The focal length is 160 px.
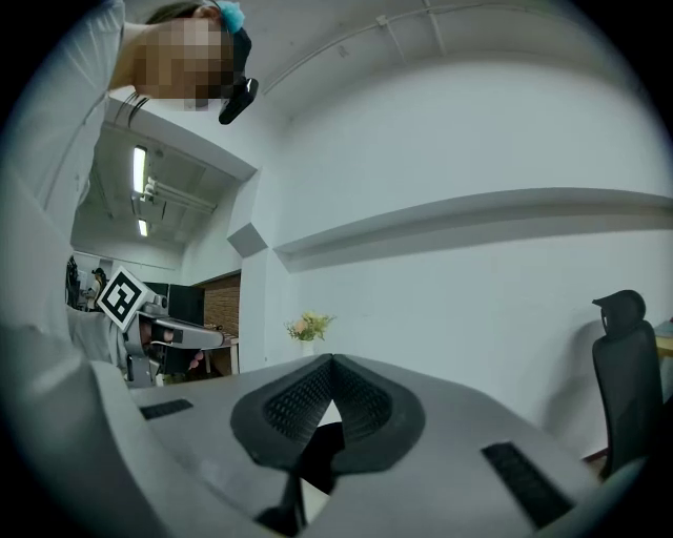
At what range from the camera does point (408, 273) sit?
2.288 feet

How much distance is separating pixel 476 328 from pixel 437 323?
0.168 metres

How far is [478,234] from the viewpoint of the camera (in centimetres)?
54.1

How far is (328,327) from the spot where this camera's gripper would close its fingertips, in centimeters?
82.6

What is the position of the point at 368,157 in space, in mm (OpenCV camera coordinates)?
(178, -624, 725)

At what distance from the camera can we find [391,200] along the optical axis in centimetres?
62.3

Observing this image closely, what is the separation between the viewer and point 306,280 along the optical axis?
1.032 meters

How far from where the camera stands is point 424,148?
1.868 ft

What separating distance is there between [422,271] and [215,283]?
2.683 meters

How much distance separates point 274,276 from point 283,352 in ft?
1.718

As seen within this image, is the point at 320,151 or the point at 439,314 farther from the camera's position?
the point at 320,151

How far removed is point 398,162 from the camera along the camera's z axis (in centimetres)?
63.1

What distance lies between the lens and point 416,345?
2.062 ft

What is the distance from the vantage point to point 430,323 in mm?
614

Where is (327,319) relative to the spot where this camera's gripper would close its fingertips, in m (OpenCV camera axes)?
(-0.023, 0.132, 0.526)

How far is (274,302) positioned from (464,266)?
1.067 meters

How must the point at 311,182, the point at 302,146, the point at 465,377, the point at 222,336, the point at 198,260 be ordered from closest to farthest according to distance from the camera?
the point at 222,336 → the point at 465,377 → the point at 311,182 → the point at 302,146 → the point at 198,260

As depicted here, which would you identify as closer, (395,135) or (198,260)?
(395,135)

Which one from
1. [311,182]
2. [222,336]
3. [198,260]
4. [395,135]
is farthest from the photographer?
[198,260]

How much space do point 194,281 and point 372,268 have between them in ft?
11.083

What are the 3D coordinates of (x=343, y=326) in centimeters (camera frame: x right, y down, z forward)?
(4.6, 28.3, 84.3)

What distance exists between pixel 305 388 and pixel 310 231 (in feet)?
2.744

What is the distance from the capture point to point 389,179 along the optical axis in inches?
25.27

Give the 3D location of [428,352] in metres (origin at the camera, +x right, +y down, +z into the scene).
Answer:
(0.408, 0.341, 0.597)

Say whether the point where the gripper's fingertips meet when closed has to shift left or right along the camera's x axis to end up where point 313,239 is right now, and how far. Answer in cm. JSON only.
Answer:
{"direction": "left", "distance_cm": 11.5}

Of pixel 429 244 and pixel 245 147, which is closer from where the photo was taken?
pixel 429 244

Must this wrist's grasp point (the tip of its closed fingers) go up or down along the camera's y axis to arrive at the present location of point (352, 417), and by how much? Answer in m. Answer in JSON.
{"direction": "down", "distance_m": 0.036}
